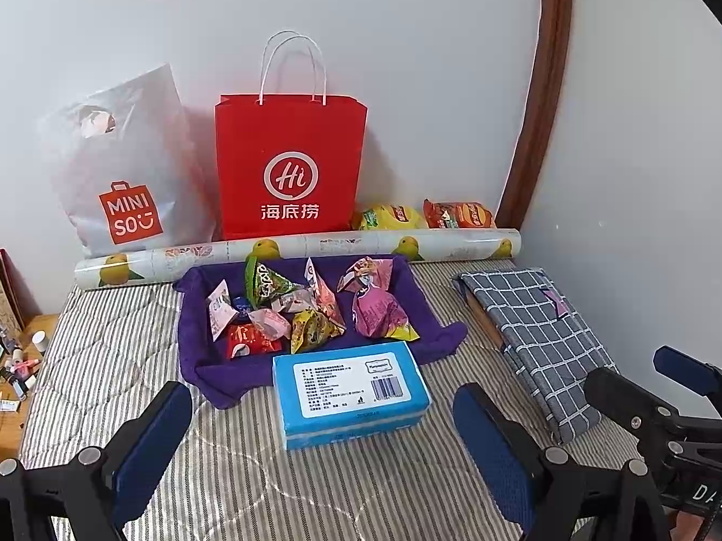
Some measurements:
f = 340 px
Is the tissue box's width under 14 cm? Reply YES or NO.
YES
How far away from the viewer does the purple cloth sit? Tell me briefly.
Maybe 35.2 cm.
